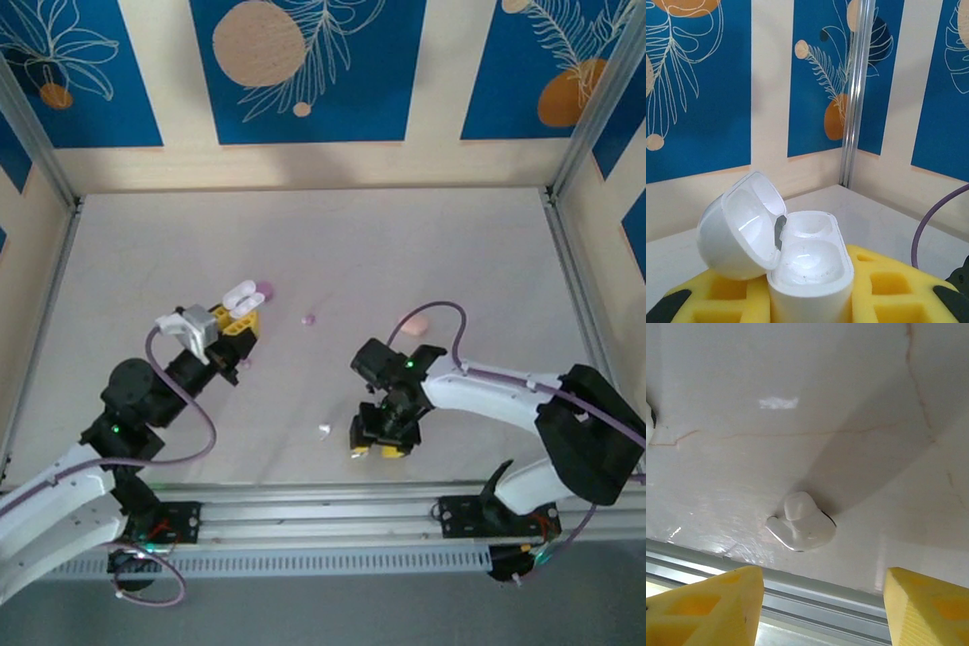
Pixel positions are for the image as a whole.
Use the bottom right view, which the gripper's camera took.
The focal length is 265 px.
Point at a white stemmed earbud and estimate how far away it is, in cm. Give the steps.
Pixel: (802, 524)
Opposite edges: (783, 507), (821, 545)
Size in pixels = √((821 - 783)² + (545 - 507)²) = 54 px
Physical size ≈ 2.1 cm
Distance from the camera = focal length · physical size / size in pixels = 265 · 2.1 / 54 = 10.3 cm
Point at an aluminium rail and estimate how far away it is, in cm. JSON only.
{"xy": [808, 588], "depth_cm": 14.8}
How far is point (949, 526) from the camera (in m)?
0.09
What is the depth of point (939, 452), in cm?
7.4
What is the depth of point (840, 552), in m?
0.12
